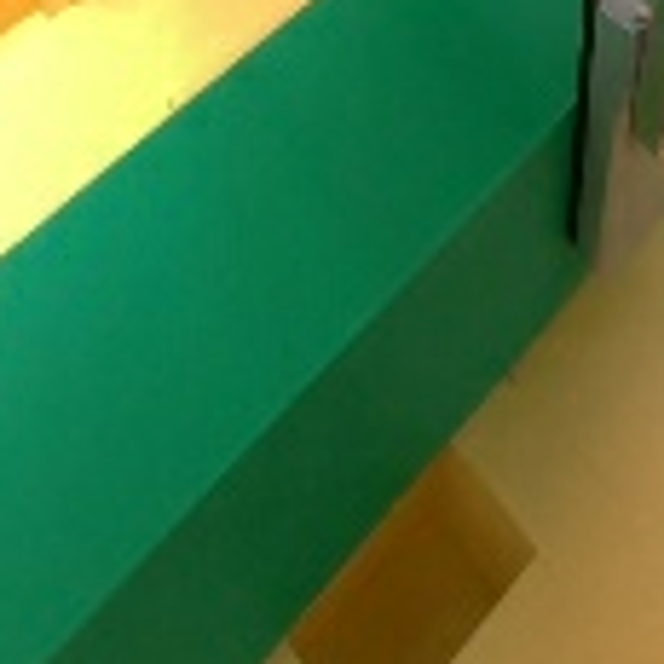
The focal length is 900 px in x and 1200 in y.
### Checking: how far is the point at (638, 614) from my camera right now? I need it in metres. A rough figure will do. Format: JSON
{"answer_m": 0.12}

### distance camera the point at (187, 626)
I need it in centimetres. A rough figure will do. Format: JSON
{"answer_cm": 11}

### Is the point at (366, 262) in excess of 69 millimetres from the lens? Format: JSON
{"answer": true}

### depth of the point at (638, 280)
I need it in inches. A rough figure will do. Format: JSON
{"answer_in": 6}

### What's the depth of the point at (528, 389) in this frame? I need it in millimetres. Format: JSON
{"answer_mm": 140}

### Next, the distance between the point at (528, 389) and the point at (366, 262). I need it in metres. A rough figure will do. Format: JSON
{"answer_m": 0.04}

